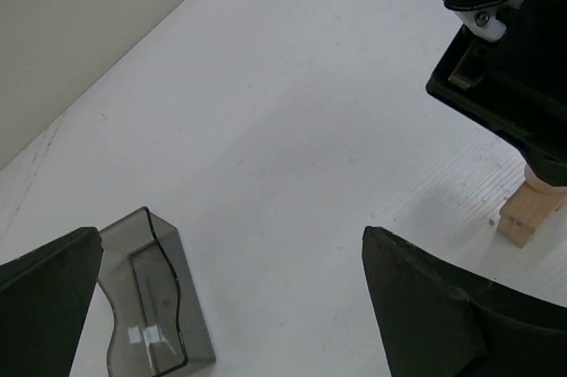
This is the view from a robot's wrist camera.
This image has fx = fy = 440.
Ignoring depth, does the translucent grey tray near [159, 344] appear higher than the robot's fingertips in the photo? no
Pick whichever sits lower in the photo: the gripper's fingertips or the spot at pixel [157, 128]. the gripper's fingertips
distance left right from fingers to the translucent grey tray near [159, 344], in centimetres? left: 8.1 cm
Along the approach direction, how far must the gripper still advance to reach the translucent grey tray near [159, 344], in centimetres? roughly 7.9 cm
